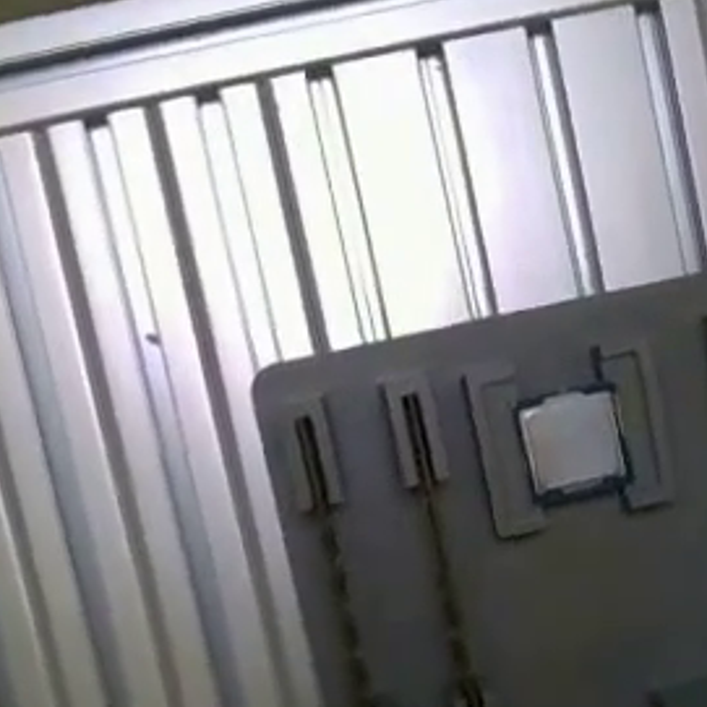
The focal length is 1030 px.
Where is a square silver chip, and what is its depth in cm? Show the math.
Pixel: (575, 447)
Edge pixels: (562, 395), (584, 495)
Size in the image = sqrt((584 - 562)^2 + (495 - 395)^2) = 102 px
Actual size ≈ 3.5 cm
Distance from the camera = focal length * actual size / size in the image = 1030 * 3.5 / 102 = 35.3 cm
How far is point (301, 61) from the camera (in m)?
0.36
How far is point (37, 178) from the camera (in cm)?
35.7
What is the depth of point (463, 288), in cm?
36.6
